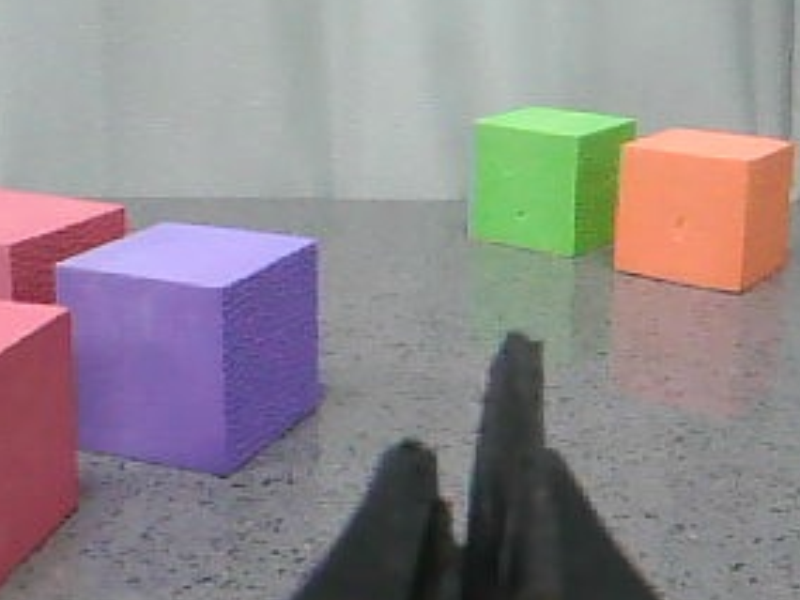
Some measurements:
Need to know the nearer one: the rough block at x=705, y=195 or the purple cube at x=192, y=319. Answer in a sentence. In this photo, of the rough block at x=705, y=195 and the purple cube at x=192, y=319, the one closer to the camera is the purple cube.
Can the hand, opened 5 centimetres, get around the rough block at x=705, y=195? No
